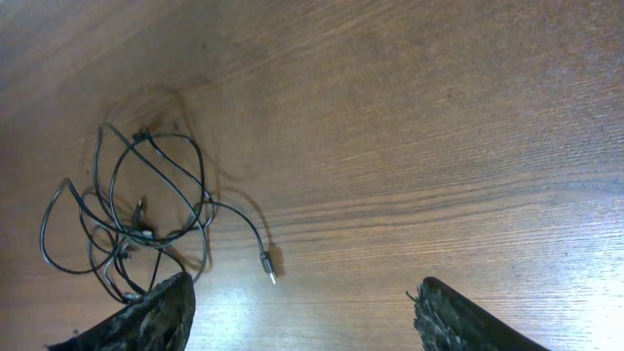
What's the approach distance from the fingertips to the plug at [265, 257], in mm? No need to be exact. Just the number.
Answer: 203
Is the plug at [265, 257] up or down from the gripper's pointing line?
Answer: down
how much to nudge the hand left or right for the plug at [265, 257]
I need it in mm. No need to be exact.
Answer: 49 to the left
